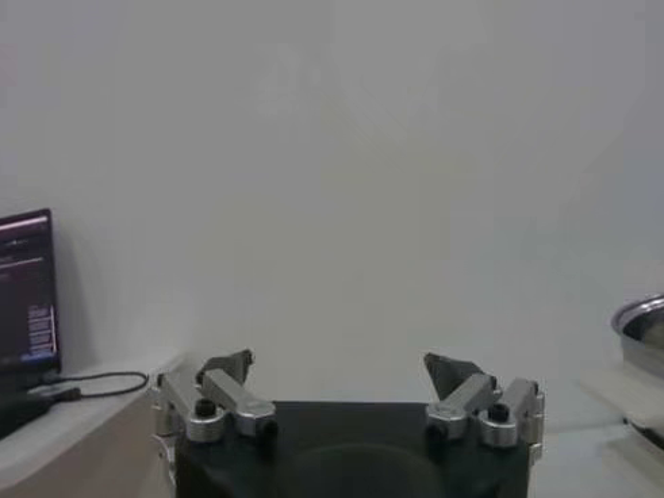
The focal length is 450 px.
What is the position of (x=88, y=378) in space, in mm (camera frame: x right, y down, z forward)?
(-325, 172, 582)

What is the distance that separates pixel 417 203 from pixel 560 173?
0.198 meters

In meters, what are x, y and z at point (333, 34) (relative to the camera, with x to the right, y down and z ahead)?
(0.001, -0.308, 0.640)

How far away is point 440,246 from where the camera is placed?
0.634 m

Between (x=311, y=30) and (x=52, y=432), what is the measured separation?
59.2cm

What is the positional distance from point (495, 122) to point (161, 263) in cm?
52.9

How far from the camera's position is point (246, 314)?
0.666 meters

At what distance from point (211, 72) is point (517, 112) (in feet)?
1.454

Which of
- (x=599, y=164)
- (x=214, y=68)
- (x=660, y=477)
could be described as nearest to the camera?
(x=660, y=477)

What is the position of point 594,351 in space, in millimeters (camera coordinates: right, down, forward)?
(364, 142, 620)

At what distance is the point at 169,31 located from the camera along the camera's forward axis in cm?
66.1

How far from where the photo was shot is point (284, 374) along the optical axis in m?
0.665

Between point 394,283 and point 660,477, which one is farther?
point 394,283

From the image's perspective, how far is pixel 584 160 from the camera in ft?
2.002

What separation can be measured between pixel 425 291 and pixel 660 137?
0.373 m

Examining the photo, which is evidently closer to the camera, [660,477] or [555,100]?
[660,477]

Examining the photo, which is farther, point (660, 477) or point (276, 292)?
point (276, 292)

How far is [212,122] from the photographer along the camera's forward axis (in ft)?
2.163

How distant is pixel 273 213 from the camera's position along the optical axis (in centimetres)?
65.5

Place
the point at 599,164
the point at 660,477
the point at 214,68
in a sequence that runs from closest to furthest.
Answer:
the point at 660,477, the point at 599,164, the point at 214,68

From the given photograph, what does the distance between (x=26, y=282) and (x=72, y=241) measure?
0.289 feet

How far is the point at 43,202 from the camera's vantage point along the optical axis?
2.256 ft

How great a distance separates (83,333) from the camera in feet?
2.270
